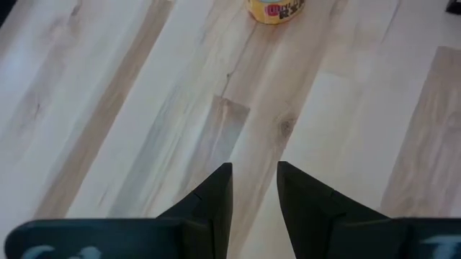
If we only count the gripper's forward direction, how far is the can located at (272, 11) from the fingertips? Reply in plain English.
The gripper's remaining advance to be level with the can located at (272, 11) is 150 mm.
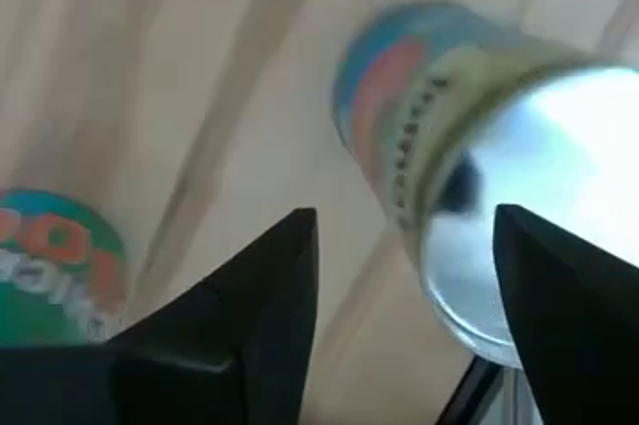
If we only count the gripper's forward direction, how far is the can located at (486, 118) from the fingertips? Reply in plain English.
The gripper's remaining advance to be level with the can located at (486, 118) is 9 mm.
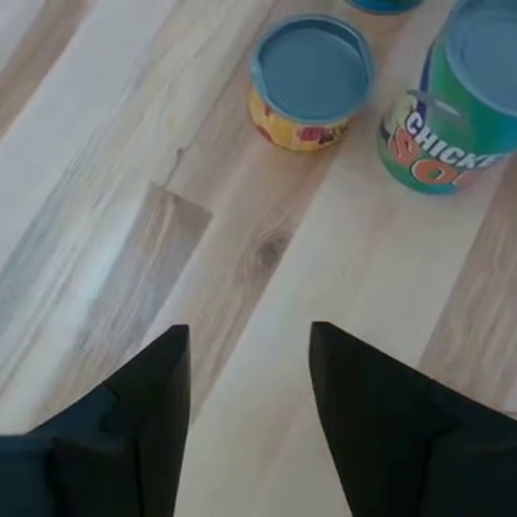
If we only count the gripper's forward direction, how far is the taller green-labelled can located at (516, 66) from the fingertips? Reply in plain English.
The gripper's remaining advance to be level with the taller green-labelled can located at (516, 66) is 110 mm.
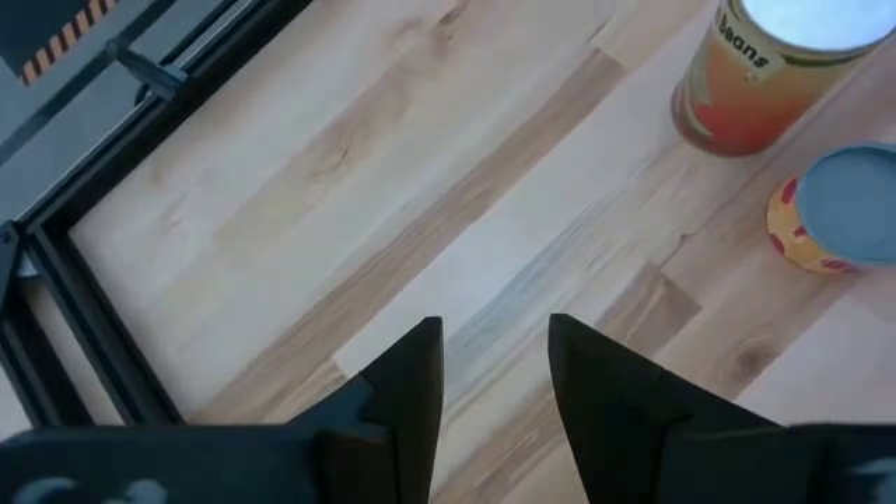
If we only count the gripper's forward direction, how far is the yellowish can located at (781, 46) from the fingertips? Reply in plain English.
The gripper's remaining advance to be level with the yellowish can located at (781, 46) is 111 mm.
